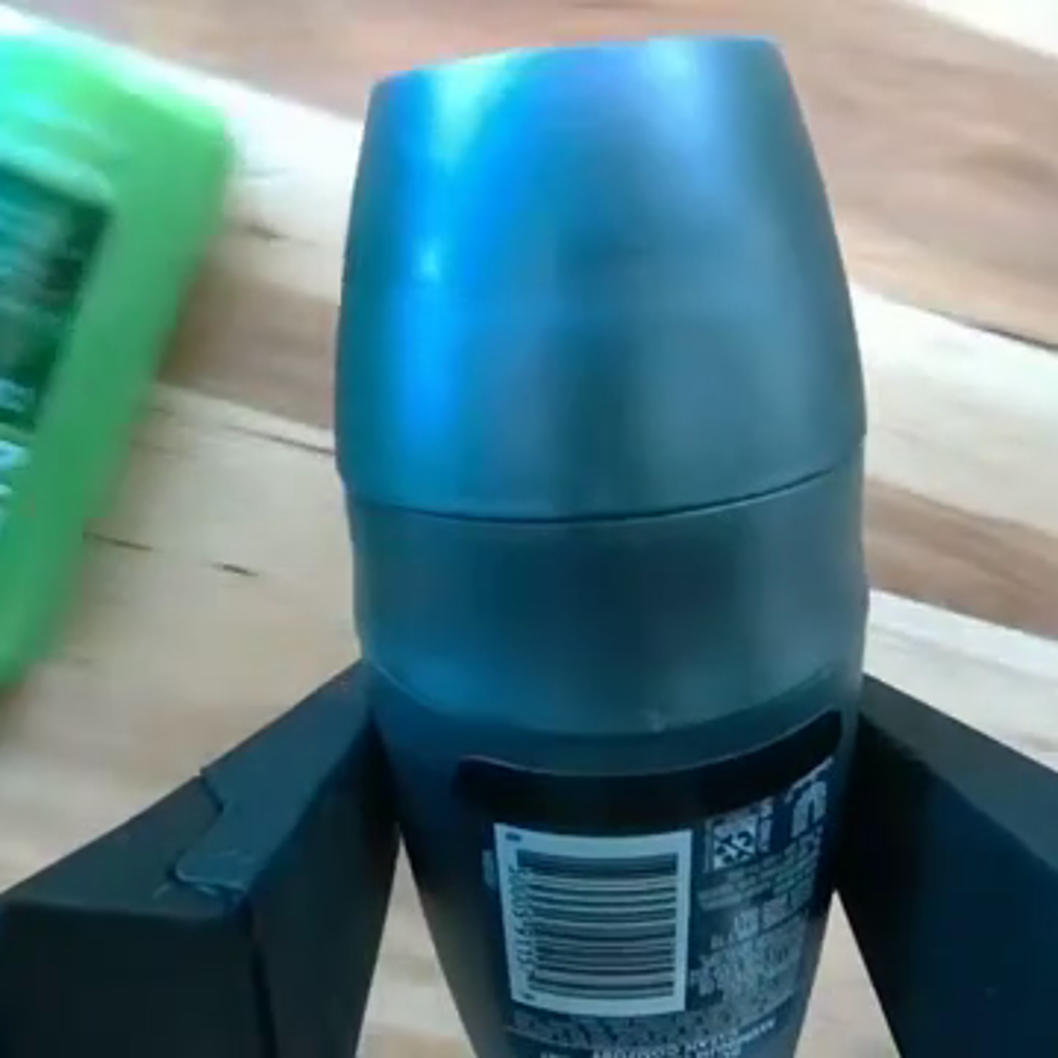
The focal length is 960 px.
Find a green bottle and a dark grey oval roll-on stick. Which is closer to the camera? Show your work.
Green bottle: at (45, 204), depth ~ 11.4 cm
Dark grey oval roll-on stick: at (601, 386), depth ~ 6.6 cm
Depths: 6.6 < 11.4
Closer: dark grey oval roll-on stick
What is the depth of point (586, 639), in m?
0.070
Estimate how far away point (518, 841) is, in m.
0.076
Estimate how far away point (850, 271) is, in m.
0.150
